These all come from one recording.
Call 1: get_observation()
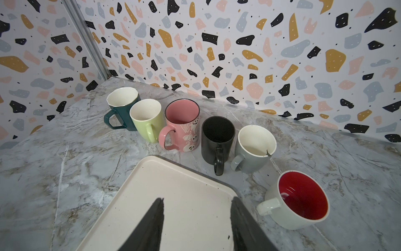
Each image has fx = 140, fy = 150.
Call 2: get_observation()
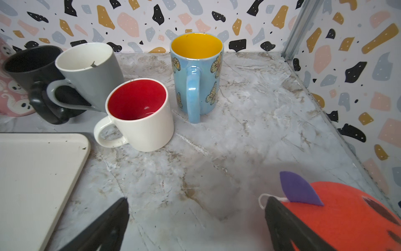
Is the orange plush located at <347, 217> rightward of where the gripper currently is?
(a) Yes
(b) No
a
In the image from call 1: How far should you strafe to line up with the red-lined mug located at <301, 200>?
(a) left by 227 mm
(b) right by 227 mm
b
